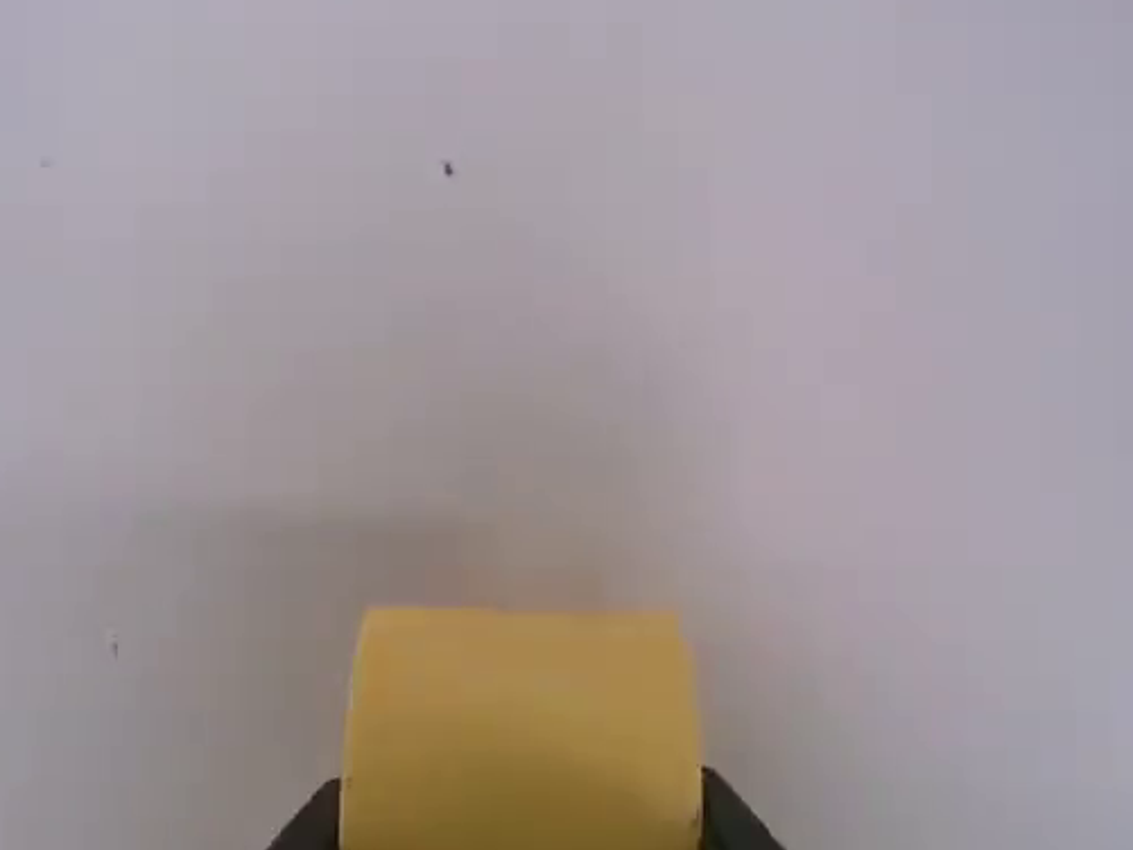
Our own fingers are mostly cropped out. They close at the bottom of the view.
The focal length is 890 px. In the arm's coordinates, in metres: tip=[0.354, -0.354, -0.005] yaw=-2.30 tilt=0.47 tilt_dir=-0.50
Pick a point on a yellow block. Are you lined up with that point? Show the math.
Yellow block: at (521, 731)
Where the gripper would land: (521, 821)
Error right in the picture ≈ 0.003 m
Error up in the picture ≈ 0.013 m
Picture right, in the arm's axes = (cos(yaw), sin(yaw)) = (cos(-2.30), sin(-2.30)) = (-0.666, -0.746)
Picture up, in the arm's axes = (-sin(yaw), cos(yaw)) = (0.746, -0.666)
Move = error right × picture right + error up × picture up = 0.003 × (-0.666, -0.746) + 0.013 × (0.746, -0.666) = (0.008, -0.011) m
New position = tip + move = (0.354, -0.354) + (0.008, -0.011) = (0.362, -0.365) m
Distance to move = √(0.008² + (-0.011)²) = 0.014 m
Lined up (within 0.02 m)? 0.014 < 0.02, so yes
